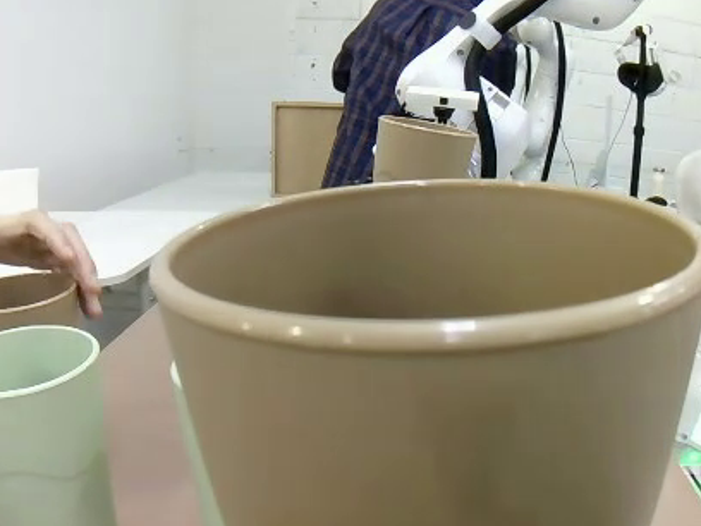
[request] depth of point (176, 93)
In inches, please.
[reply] ~132.1 in.
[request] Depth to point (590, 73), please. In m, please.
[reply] ~2.745 m.
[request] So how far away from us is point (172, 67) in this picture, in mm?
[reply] ~3258 mm.
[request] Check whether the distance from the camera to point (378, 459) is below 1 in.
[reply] No.
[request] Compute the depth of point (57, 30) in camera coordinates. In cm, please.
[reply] ~204.0 cm.
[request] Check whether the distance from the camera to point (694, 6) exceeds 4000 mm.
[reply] No.
